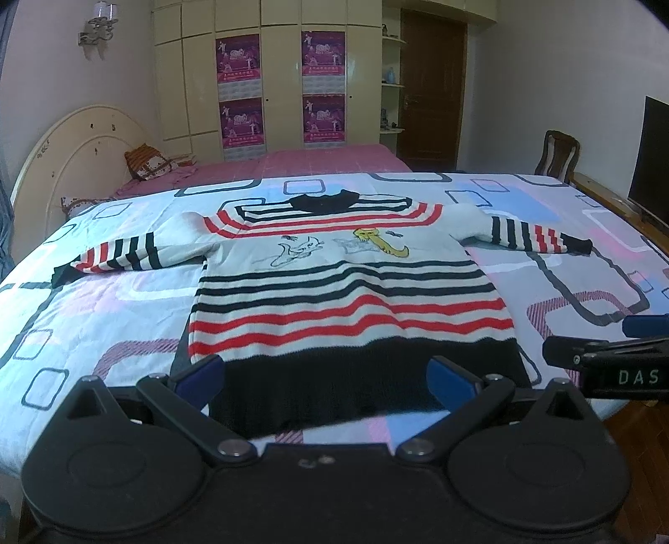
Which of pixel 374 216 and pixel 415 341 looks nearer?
pixel 415 341

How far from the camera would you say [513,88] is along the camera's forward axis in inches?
85.74

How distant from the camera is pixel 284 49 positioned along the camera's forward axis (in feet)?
6.88

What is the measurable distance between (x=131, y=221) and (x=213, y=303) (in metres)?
0.45

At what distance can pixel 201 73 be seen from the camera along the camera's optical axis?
208.6 cm

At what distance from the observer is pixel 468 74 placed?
2741 mm

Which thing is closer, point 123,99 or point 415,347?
point 415,347

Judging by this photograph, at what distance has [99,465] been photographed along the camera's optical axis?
4.2cm

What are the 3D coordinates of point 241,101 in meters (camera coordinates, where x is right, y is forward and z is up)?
(-0.762, 2.321, 1.609)

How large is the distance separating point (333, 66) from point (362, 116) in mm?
563

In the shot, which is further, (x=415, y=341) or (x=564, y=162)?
(x=564, y=162)

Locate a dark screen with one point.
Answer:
(652, 155)

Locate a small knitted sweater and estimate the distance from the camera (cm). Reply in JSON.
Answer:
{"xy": [347, 293], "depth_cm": 39.9}

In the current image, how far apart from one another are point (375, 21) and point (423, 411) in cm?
305.3

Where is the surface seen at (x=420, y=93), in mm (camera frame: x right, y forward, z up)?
(1018, 2850, 2095)

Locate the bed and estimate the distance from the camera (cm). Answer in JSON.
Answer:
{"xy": [586, 260], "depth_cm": 48.1}

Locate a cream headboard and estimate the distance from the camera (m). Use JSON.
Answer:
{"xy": [75, 155], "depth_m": 1.109}

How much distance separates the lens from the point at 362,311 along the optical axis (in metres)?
0.36

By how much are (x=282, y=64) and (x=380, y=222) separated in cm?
244.0

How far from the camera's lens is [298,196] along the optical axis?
693 millimetres

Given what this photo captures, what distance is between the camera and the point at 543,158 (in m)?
2.02
